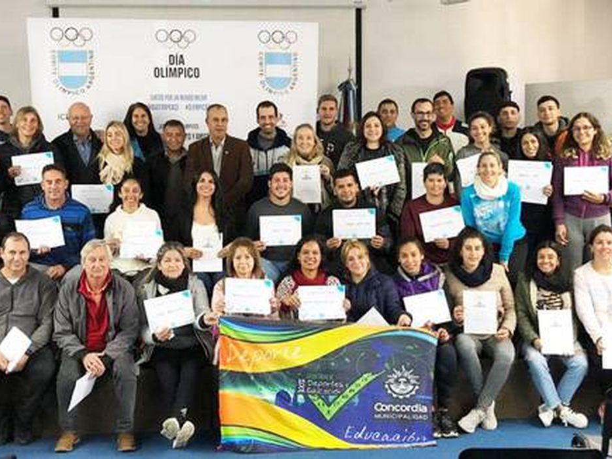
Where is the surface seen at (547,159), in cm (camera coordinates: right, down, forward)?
(169, -49, 531)

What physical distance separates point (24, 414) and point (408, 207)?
2.71 metres

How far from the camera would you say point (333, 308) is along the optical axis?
4.26 m

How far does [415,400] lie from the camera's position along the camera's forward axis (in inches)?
163

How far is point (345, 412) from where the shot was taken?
4.07 metres

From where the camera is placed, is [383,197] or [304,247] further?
[383,197]

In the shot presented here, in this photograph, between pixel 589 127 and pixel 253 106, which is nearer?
pixel 589 127

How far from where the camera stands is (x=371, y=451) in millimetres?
4058

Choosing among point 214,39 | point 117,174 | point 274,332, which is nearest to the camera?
point 274,332

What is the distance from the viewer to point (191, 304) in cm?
420

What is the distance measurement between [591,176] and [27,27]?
4.43 m

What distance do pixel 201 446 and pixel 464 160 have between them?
2631 millimetres

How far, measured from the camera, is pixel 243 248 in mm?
4325

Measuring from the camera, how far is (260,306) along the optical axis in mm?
4187

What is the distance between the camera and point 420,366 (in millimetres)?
4148

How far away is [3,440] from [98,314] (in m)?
0.92

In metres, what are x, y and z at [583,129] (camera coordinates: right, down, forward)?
(1.87, -0.68, 5.14)

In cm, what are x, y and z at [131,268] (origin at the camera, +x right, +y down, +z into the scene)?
(-110, 25, 461)

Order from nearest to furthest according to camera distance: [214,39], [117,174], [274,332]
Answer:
[274,332] → [117,174] → [214,39]

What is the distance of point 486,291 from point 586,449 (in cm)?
227

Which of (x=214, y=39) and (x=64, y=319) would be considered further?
(x=214, y=39)

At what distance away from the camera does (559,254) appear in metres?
4.91

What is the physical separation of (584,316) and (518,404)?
2.24 feet
